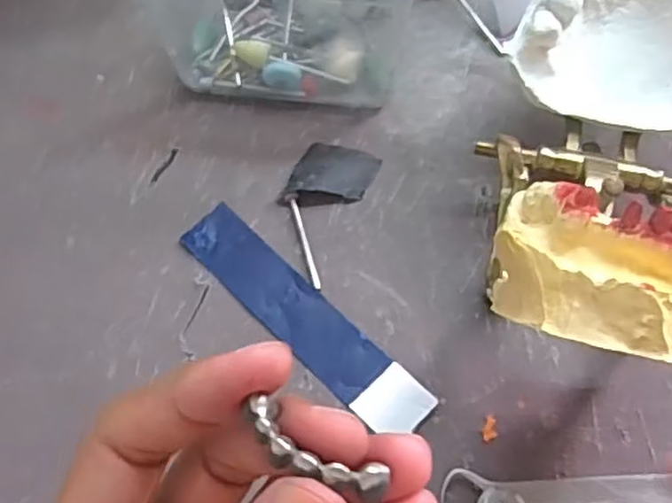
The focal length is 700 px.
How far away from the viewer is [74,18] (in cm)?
30.4

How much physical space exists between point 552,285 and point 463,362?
2.77 inches

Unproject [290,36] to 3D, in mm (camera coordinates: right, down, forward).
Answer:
(-18, -85, 276)

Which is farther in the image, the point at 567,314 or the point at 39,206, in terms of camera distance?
the point at 39,206

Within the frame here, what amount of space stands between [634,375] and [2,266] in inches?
8.56

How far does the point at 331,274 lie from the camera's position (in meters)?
0.241

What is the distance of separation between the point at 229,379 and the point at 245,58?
16.3 cm

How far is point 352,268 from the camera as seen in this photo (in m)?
0.243

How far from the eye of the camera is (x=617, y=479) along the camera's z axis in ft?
0.675

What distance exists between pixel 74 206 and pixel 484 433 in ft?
0.543

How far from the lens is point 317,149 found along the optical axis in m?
0.266

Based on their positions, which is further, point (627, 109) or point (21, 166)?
point (21, 166)

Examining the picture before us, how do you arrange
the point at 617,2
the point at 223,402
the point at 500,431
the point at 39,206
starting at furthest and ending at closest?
the point at 39,206 > the point at 617,2 > the point at 500,431 > the point at 223,402

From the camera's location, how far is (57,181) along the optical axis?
26.4cm

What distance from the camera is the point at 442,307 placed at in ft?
0.775

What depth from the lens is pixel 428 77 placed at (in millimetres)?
283

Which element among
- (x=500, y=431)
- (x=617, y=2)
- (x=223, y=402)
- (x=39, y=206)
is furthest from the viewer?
(x=39, y=206)

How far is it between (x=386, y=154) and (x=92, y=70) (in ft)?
0.419

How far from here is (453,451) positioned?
0.698 feet

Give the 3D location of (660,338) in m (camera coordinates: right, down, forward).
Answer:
(0.072, 0.019, 0.155)

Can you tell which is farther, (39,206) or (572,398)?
(39,206)

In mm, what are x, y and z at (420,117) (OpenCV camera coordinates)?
(33, -52, 274)

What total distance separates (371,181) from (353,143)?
0.062ft
